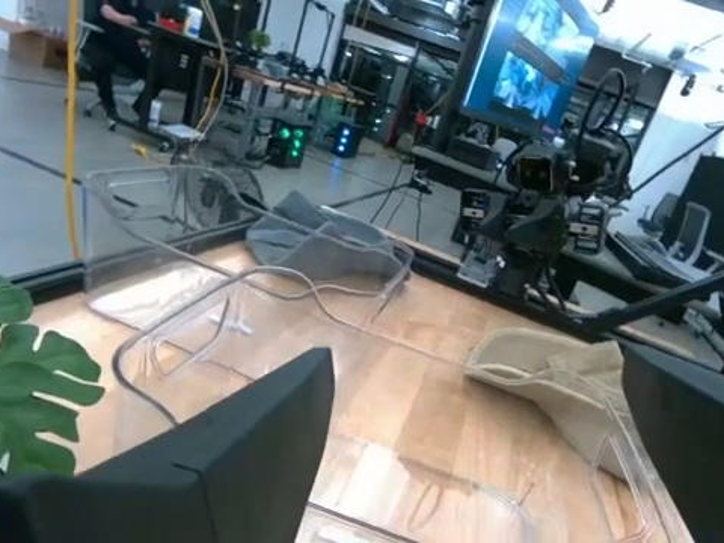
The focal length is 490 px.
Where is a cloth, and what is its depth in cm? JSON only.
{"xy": [308, 240], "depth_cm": 57.8}
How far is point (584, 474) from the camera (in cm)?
42.2
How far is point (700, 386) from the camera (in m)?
0.081
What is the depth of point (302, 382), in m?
0.088
